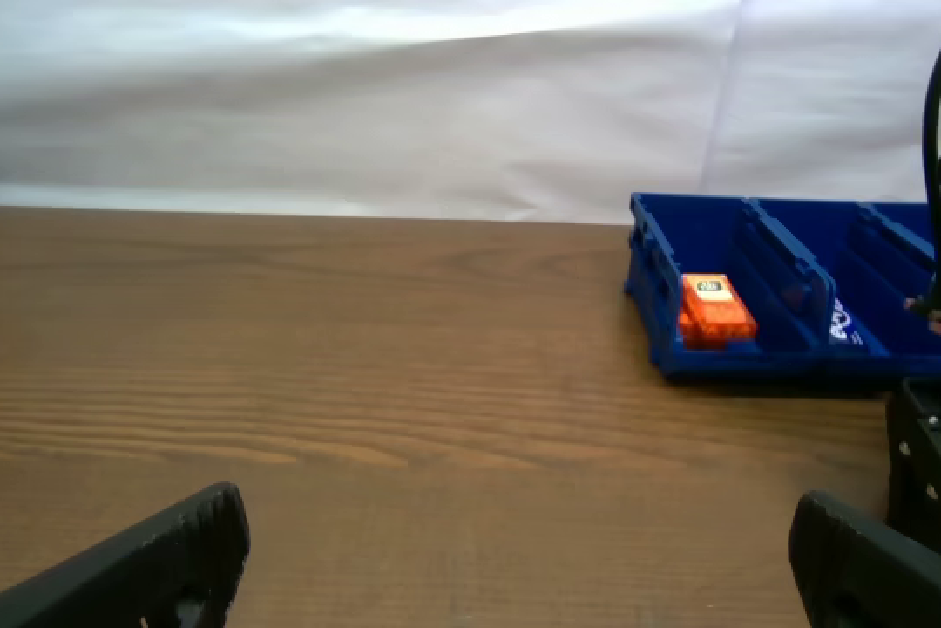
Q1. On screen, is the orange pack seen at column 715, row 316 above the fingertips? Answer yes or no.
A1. yes

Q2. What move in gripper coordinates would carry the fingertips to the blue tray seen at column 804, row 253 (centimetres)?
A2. right 17.9 cm, then down 5.6 cm, then forward 29.4 cm

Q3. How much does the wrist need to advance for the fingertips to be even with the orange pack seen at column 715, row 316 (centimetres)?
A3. 27.8 cm

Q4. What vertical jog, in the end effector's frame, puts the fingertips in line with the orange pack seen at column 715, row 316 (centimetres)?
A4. down 9.6 cm

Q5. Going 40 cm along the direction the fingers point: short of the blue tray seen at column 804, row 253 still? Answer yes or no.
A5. no

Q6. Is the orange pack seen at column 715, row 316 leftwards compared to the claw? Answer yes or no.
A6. no

